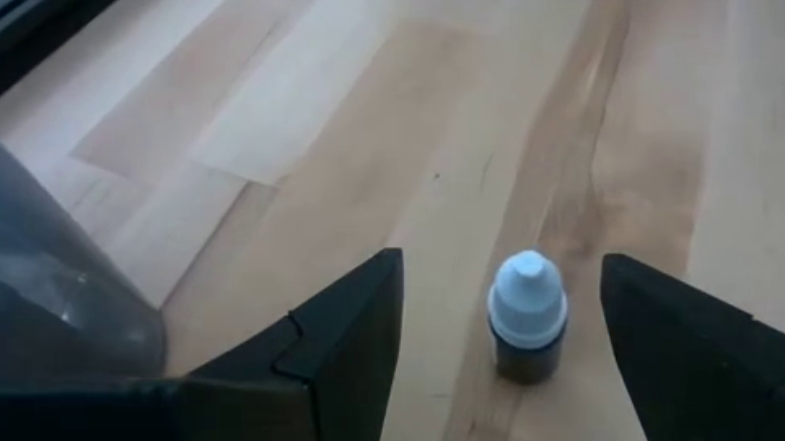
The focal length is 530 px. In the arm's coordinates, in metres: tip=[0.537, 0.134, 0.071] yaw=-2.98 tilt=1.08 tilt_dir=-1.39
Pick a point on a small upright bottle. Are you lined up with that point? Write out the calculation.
Small upright bottle: at (525, 314)
Where the gripper would land, going straight down: (504, 278)
Error right in the image ≈ 0.004 m
Error up in the image ≈ -0.006 m
Image right, in the arm's axes = (cos(yaw), sin(yaw)) = (cos(-2.98), sin(-2.98)) = (-0.987, -0.161)
Image up, in the arm's axes = (-sin(yaw), cos(yaw)) = (0.161, -0.987)
Move = error right × image right + error up × image up = 0.004 × (-0.987, -0.161) + (-0.006) × (0.161, -0.987) = (-0.005, 0.005) m
Target = tip + move = (0.537, 0.134) + (-0.005, 0.005) = (0.532, 0.139) m
Length of the move = √((-0.005)² + 0.005²) = 0.007 m
Lined up (within 0.02 m)? 0.007 < 0.02, so yes
